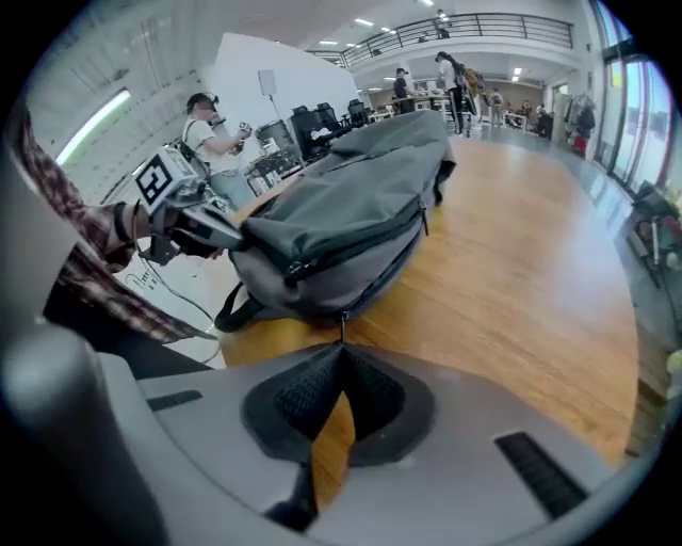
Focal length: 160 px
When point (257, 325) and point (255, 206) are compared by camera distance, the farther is point (255, 206).
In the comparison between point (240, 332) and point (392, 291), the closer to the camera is point (392, 291).
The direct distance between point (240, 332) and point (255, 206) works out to 465 millimetres.
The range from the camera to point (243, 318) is 182 millimetres.
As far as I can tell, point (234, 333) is 184 millimetres from the camera.
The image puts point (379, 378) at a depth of 69 millimetres.
